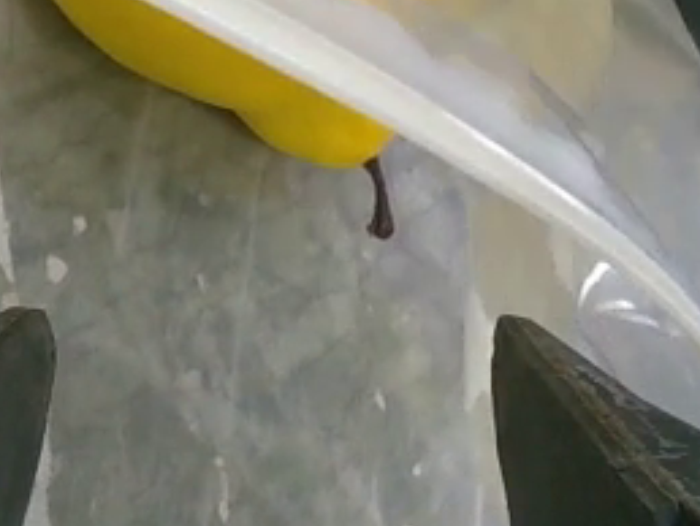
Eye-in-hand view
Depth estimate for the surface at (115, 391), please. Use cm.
16.6

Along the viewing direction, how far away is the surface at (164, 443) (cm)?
17.2

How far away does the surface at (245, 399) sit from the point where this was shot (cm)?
18.8

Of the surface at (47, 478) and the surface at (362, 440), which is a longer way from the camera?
surface at (362, 440)

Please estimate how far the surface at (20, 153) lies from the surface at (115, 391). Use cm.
4.0

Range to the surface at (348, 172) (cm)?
22.5

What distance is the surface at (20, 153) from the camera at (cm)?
15.9

